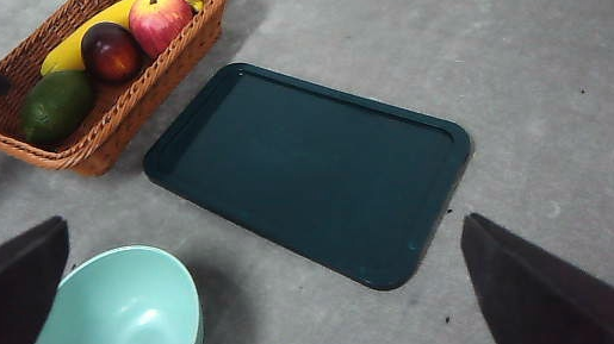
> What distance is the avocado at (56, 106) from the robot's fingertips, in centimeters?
44.5 cm
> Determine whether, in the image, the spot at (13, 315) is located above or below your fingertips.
below
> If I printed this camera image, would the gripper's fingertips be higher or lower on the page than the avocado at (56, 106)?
lower
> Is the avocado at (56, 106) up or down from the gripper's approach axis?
down
